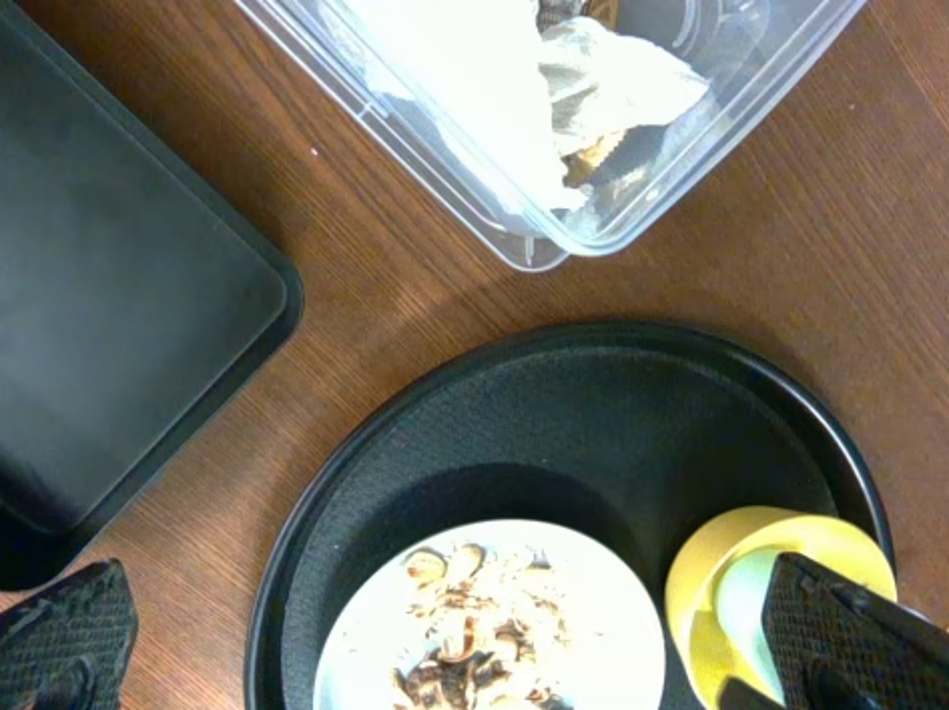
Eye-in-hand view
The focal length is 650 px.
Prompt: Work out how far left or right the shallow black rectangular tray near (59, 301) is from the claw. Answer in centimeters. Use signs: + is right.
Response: -17.9

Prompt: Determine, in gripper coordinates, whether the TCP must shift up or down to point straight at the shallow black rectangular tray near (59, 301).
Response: down

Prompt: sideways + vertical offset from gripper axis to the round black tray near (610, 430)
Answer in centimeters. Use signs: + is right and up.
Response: 8.2, -11.3

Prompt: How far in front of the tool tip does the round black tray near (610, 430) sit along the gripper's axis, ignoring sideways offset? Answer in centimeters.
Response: 22.6

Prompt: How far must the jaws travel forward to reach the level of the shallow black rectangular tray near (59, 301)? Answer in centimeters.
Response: 20.3

